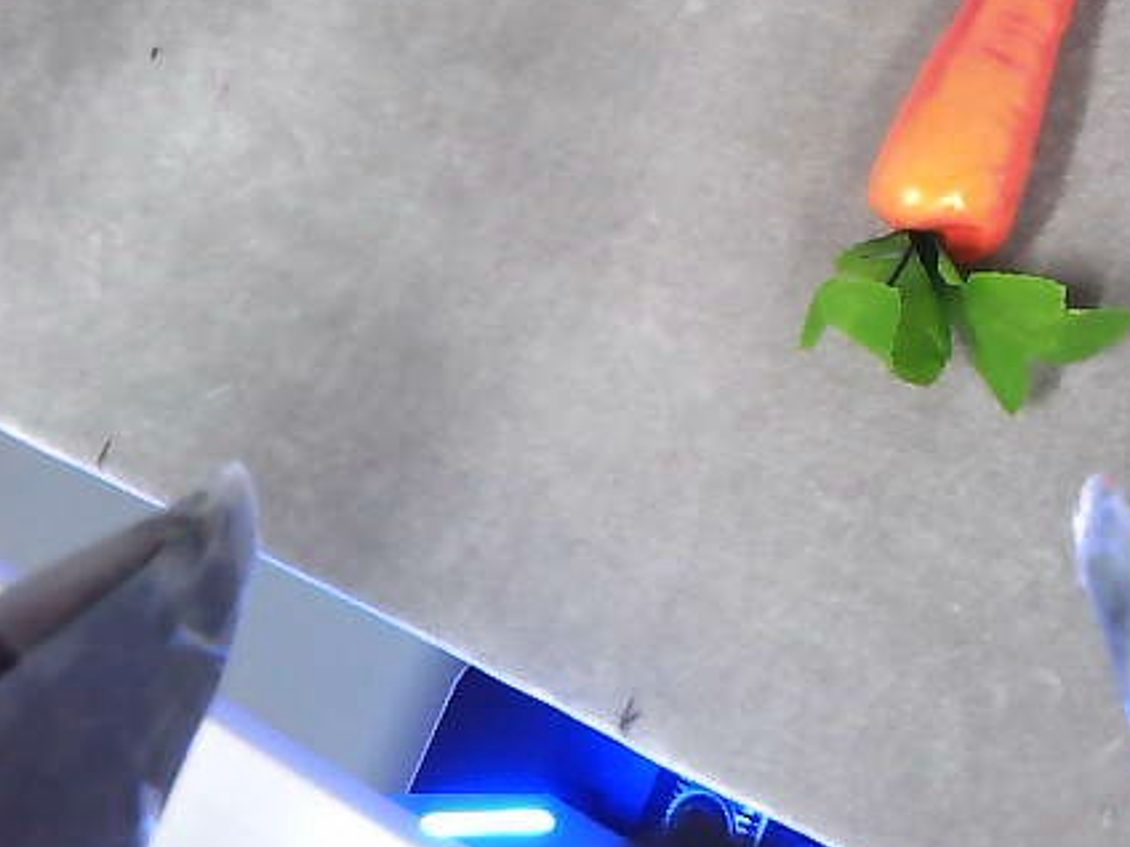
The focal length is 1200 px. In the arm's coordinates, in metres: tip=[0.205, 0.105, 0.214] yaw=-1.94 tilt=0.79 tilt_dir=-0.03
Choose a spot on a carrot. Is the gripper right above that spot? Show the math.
Carrot: pixel (955, 161)
Spot straight below the gripper: (917, 646)
Gap right in the picture ≈ 0.023 m
Gap up in the picture ≈ 0.119 m
Picture right, in the arm's axes = (cos(yaw), sin(yaw)) = (cos(-1.94), sin(-1.94)) = (-0.361, -0.933)
Picture up, in the arm's axes = (-sin(yaw), cos(yaw)) = (0.933, -0.361)
Move = gap right · picture right + gap up · picture up = 0.023 · (-0.361, -0.933) + 0.119 · (0.933, -0.361) = (0.103, -0.064) m
New position = tip + move = (0.205, 0.105) + (0.103, -0.064) = (0.308, 0.041) m
Length of the move = √(0.103² + (-0.064)²) = 0.121 m
Lined up (within 0.02 m)? 0.121 ≥ 0.02, so no
